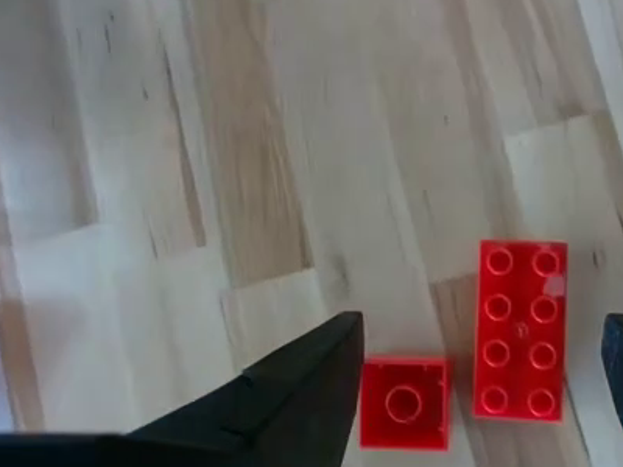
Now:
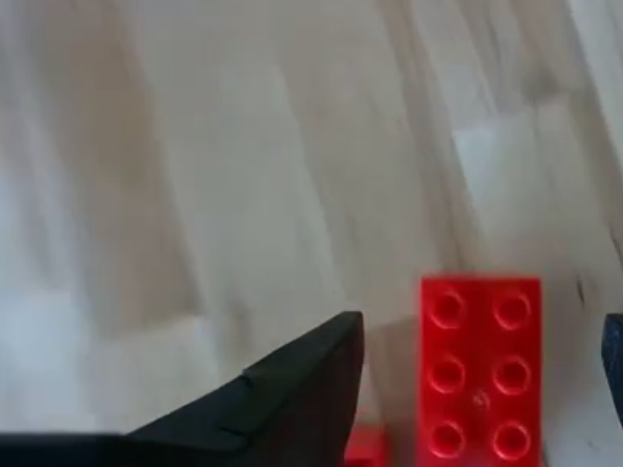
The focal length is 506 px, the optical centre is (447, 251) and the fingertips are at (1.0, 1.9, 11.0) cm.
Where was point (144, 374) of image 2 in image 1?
[267, 309]
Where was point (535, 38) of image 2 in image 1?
[565, 70]
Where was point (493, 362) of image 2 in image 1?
[531, 300]
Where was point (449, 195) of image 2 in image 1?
[500, 182]
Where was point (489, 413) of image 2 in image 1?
[528, 336]
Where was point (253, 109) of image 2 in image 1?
[356, 115]
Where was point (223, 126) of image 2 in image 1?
[334, 128]
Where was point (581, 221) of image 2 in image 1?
[597, 207]
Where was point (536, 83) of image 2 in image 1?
[566, 104]
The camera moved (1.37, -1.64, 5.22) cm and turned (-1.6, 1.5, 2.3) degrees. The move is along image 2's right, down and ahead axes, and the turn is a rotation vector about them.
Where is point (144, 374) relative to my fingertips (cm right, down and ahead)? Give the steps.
In image 1: (267, 309)
Lens distortion: small
With the camera's turn undone = (267, 309) rotated by (1.6, -1.5, -2.3) degrees = (255, 303)
Parallax in x = 255 − 144 = 111 px
Pixels from centre = 255 − 447 = -192 px
Depth = (focal length × move right − pixels from centre × move ahead) ÷ parallax = (506 × 1.37 − (-192) × 5.22) ÷ 111 = (693.22 − (-1002.24)) ÷ 111 = 1695.46 ÷ 111 = 15.3 cm
Right of the camera = (x − centre x) × depth ÷ focal length = (144 − 447) × 15.3 ÷ 506 = -9.2 cm
Down from the camera = (y − centre y) × depth ÷ focal length = (374 − 251) × 15.3 ÷ 506 = 3.7 cm
From the fingertips = (right, down, depth) − fingertips = (-9.2, 3.7, 15.3) − (1.0, 1.9, 11.0) = (-10.2, 1.8, 4.3) cm
Would closing now pinch that exact spot? no
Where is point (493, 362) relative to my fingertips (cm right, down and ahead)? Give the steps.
In image 1: (531, 300)
Lens distortion: small
With the camera's turn undone = (531, 300) rotated by (1.6, -1.5, -2.3) degrees = (519, 282)
Parallax in y = 282 − 362 = -80 px
Pixels from centre = 282 − 251 = 31 px
Depth = (focal length × move down − pixels from centre × move ahead) ÷ parallax = (506 × (-1.64) − 31 × 5.22) ÷ (-80) = (-829.84 − 161.82) ÷ (-80) = -991.66 ÷ (-80) = 12.4 cm
Right of the camera = (x − centre x) × depth ÷ focal length = (493 − 447) × 12.4 ÷ 506 = 1.1 cm
Down from the camera = (y − centre y) × depth ÷ focal length = (362 − 251) × 12.4 ÷ 506 = 2.7 cm
From the fingertips = (right, down, depth) − fingertips = (1.1, 2.7, 12.4) − (1.0, 1.9, 11.0) = (0.1, 0.8, 1.4) cm
Would closing now pinch that exact spot? maybe
